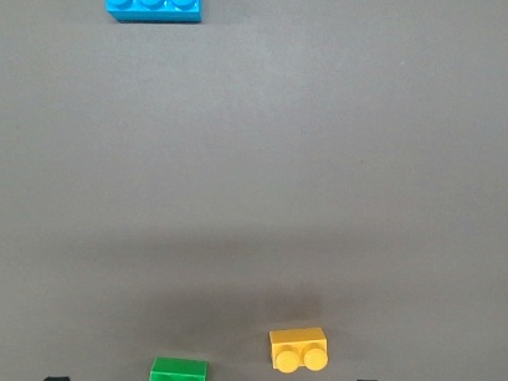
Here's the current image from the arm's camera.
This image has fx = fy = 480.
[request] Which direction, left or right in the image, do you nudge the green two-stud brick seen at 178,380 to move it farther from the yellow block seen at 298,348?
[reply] left
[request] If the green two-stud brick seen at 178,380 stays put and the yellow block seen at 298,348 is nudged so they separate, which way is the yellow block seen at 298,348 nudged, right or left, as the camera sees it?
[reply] right
